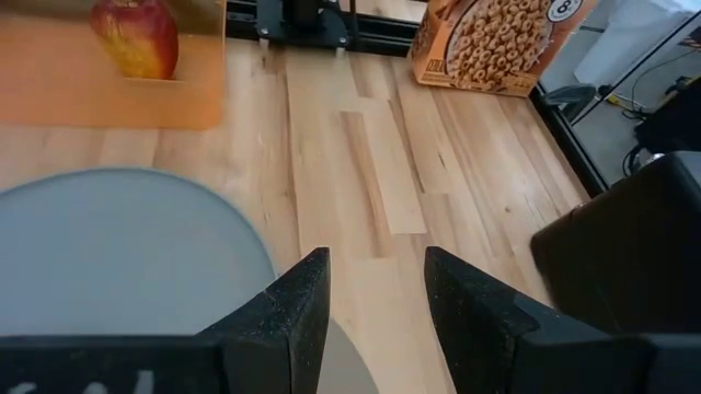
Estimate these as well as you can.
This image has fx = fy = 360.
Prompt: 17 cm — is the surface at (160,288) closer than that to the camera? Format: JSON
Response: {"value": false}

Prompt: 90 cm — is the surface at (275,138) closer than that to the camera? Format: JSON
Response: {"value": true}

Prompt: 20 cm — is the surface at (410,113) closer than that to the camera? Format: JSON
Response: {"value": false}

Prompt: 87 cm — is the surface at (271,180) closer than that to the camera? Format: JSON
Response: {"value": true}

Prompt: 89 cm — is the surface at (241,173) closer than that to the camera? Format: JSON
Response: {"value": true}

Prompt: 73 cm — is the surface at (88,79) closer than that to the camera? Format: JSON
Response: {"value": true}

